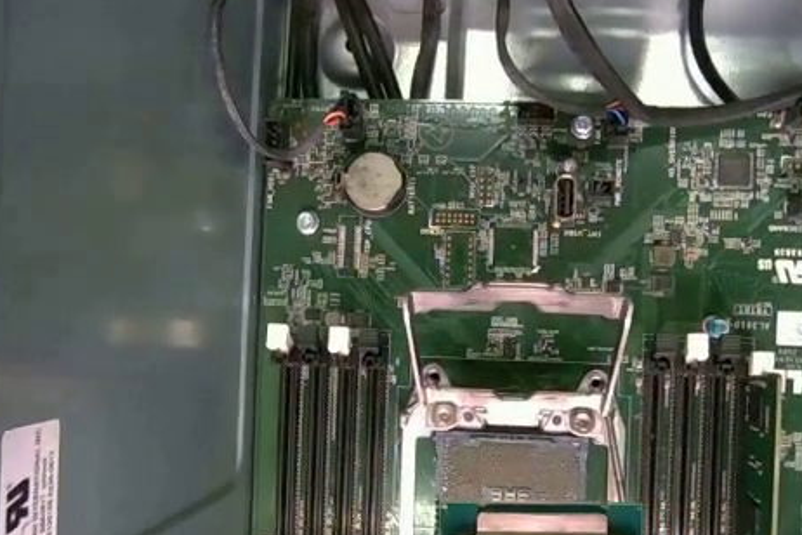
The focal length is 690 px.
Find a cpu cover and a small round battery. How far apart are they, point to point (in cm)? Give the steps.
Cpu cover: pixel (518, 303), depth: about 23.5 cm
Small round battery: pixel (375, 183), depth: about 23.6 cm
Difference across the image: about 6.4 cm
Depth difference = 23.6 - 23.5 = 0.1 cm
Distance = sqrt(difference across the image^2 + depth difference^2) = sqrt(6.4^2 + 0.1^2) = 6.4 cm
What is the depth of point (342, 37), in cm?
25.7
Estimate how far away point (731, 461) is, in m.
0.23
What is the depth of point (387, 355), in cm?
23.8
